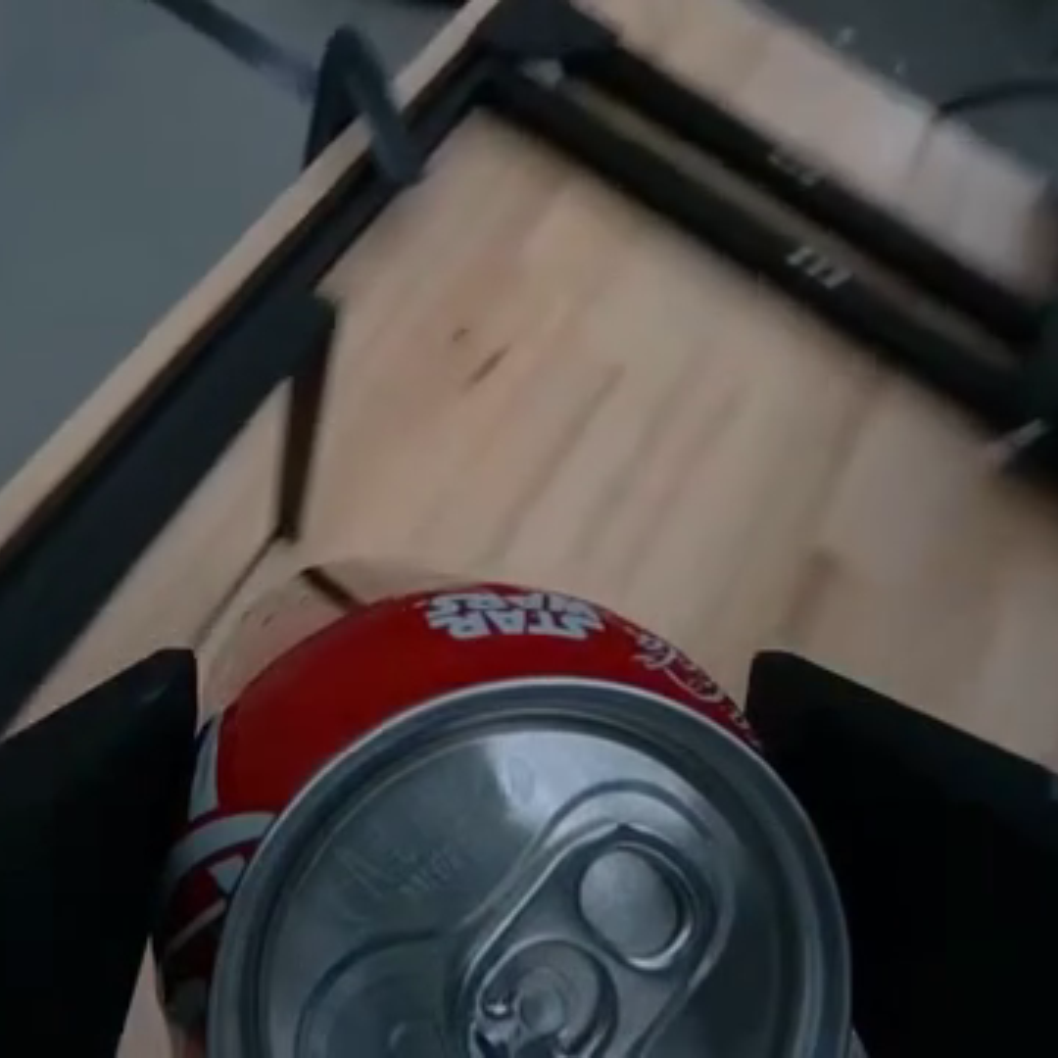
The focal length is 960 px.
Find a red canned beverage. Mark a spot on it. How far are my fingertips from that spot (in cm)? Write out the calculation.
Where the fingertips would meet: pixel (478, 704), depth ≈ 11.0 cm
Red canned beverage: pixel (495, 868), depth ≈ 7.8 cm
Forward = object depth − fingertip depth = 7.8 − 11.0 = -3.2 cm
Right of the fingertips ≈ -0.1 cm
Down from the fingertips ≈ 0.8 cm
Distance = √(forward² + right² + down²) = √((-3.2)² + (-0.1)² + 0.8²) = 3.3 cm
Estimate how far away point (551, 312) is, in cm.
44.2
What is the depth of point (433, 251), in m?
0.444
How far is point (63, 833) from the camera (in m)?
0.072
